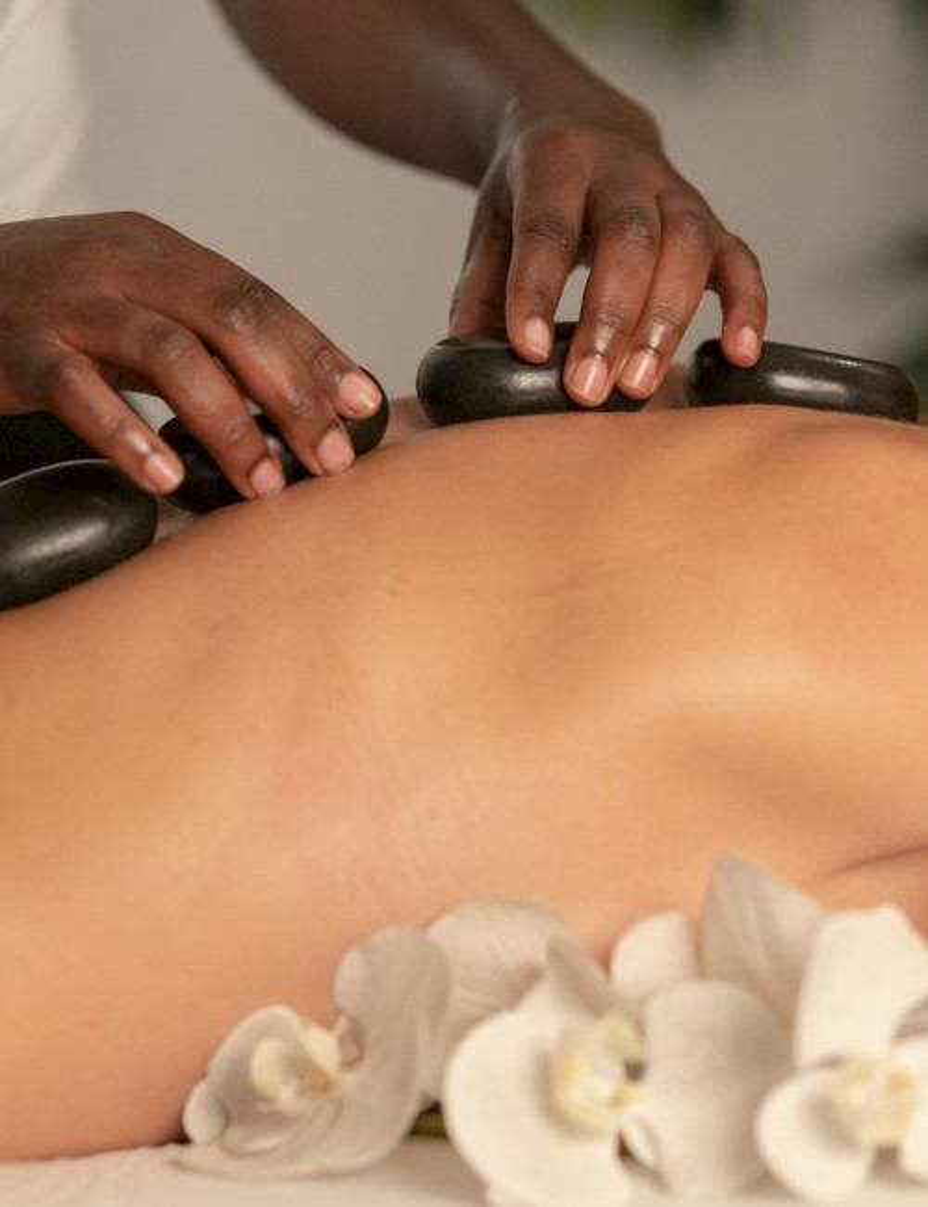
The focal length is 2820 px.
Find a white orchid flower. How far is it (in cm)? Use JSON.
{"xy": [613, 1089], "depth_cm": 69.0}
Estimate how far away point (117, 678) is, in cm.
78.4
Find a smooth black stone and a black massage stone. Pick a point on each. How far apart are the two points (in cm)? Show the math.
Smooth black stone: at (218, 483), depth ≈ 86.0 cm
Black massage stone: at (802, 381), depth ≈ 91.6 cm
Offset in the image plane ≈ 18.8 cm
Depth offset = 91.6 − 86.0 = 5.6 cm
Distance = √(offset in the image plane² + depth offset²) = √(18.8² + 5.6²) = 19.6 cm
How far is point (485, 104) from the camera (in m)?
1.180
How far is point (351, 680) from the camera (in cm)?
77.2
